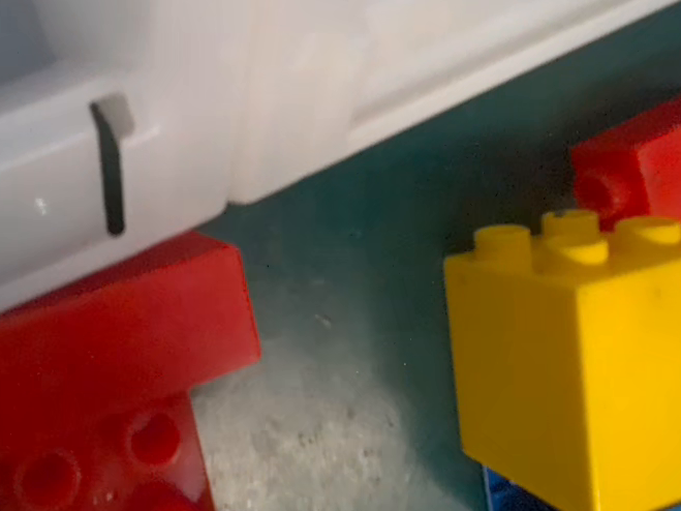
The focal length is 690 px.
Q1. What's the depth to the spot at pixel [109, 167] (cm)?
A1. About 7.3 cm.

Q2. distance from the spot at pixel [659, 257] to the spot at pixel [242, 456] (cm)?
A2. It comes to 7.9 cm.

Q3. How far off is the spot at pixel [81, 238] from the spot at pixel [536, 293] (cm)?
A3. Just about 8.3 cm.

